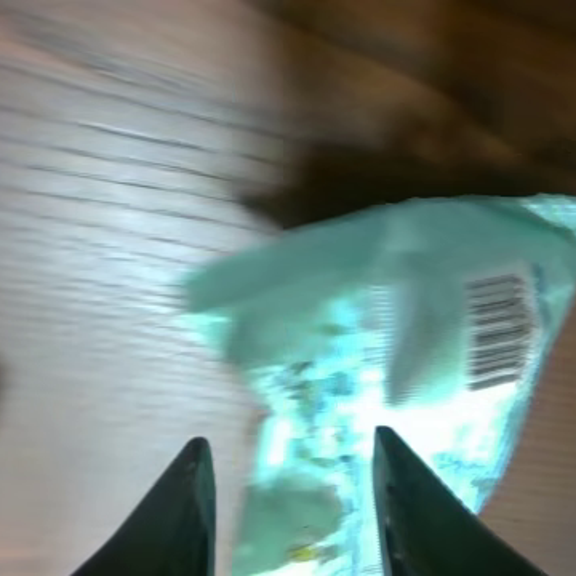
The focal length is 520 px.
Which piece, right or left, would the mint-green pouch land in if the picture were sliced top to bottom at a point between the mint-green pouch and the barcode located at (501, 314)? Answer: left
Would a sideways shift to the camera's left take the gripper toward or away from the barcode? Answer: away from
